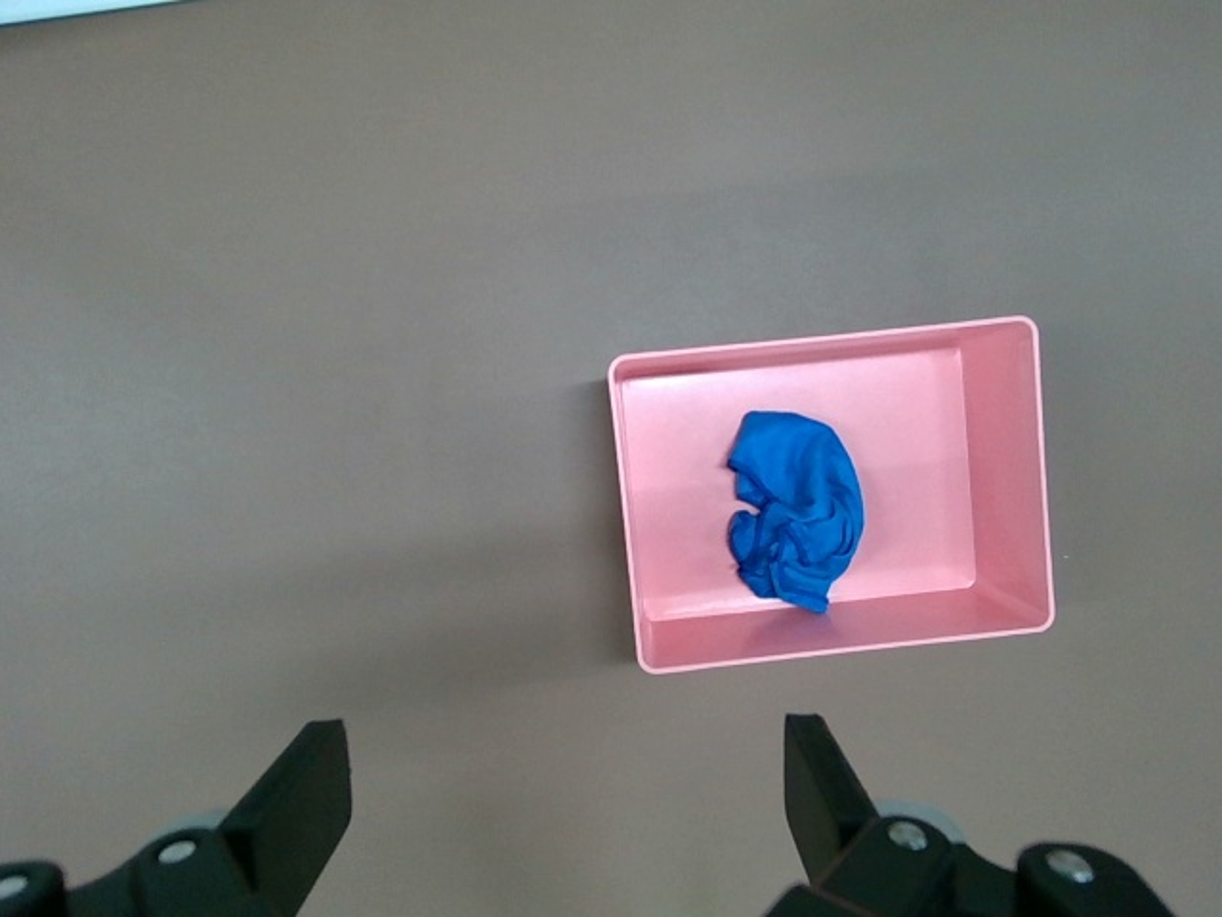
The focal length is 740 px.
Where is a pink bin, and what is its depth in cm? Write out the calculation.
Location: (930, 405)
Endpoints: (626, 515), (1044, 474)
Span in pixels = sqrt((1044 - 626)^2 + (515 - 474)^2) = 420 px
True span ≈ 33.5 cm
Distance from the camera = focal length * true span / span in pixels = 740 * 33.5 / 420 = 59.0 cm
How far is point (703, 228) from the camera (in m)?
0.635
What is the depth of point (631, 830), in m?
0.680
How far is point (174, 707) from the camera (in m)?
0.666
